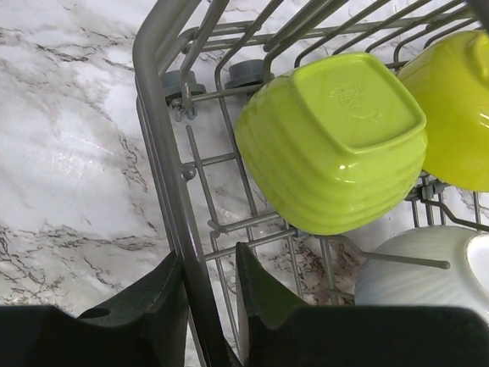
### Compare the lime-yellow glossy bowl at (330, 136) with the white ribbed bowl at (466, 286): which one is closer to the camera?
I'd say the lime-yellow glossy bowl.

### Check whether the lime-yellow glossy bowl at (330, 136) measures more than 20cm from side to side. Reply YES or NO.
NO.

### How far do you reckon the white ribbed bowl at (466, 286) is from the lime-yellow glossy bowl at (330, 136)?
I get 114mm.

